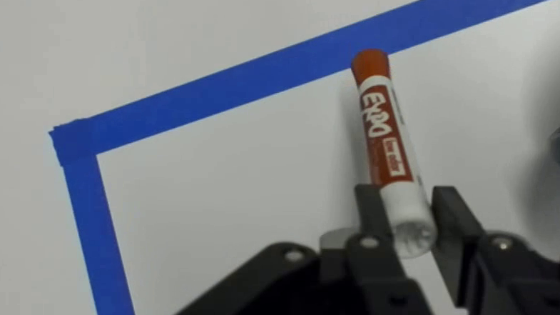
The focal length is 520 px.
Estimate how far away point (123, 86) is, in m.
0.324
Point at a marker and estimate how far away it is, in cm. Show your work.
Position in the image: (392, 158)
Edges: (368, 159), (412, 147)
Size in the image = √((412 − 368)² + (159 − 147)²) = 46 px
Real size ≈ 1.6 cm
Depth = focal length × real size ÷ size in the image = 520 × 1.6 ÷ 46 = 18.1 cm
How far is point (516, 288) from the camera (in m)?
0.102
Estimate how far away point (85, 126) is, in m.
0.327
